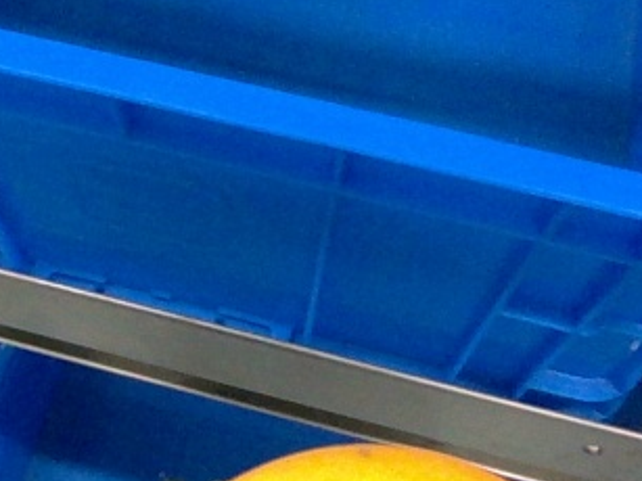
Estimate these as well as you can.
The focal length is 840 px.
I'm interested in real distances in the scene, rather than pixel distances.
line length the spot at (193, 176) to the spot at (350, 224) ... 5.1 cm.
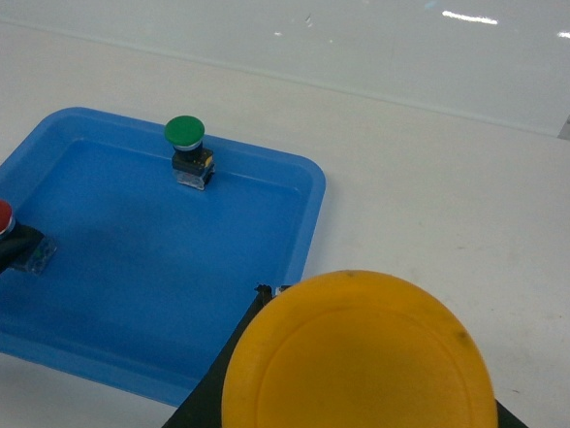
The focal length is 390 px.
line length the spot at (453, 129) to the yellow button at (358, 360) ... 49.7 cm.
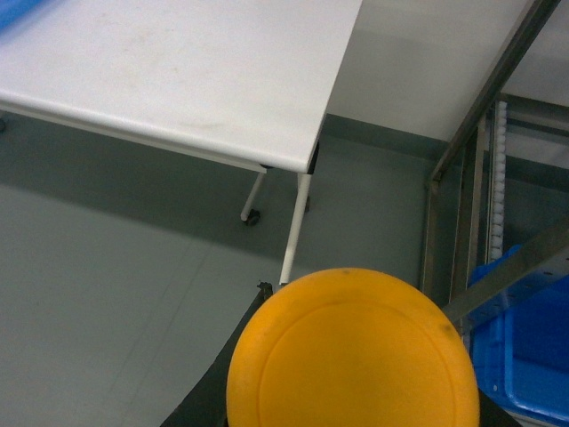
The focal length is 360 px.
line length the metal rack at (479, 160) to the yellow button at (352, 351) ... 110.9 cm.
